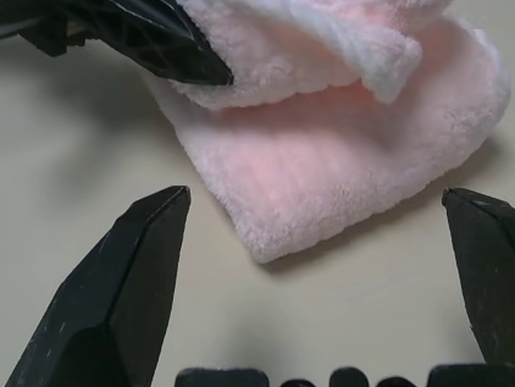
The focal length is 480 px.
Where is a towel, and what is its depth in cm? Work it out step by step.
Pixel: (386, 123)
Edges: (178, 136), (465, 24)
Apparent size = sqrt((465 - 178)^2 + (136 - 24)^2) = 308 px
Actual size ≈ 12.8 cm
Depth = focal length * actual size / apparent size = 480 * 12.8 / 308 = 19.9 cm
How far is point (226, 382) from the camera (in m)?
0.061
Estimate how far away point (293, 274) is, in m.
0.180
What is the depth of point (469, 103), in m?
0.189
